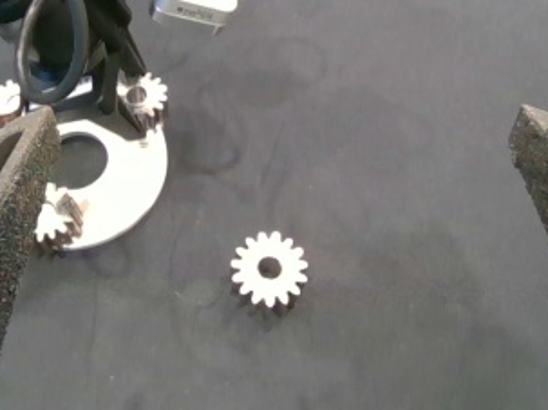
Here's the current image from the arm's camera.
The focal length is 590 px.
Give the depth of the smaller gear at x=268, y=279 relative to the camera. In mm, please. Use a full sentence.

From where the picture was taken, the smaller gear at x=268, y=279 is about 392mm away.

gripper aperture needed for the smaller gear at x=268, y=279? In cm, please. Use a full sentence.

To grasp the smaller gear at x=268, y=279, the gripper must open about 4.9cm.

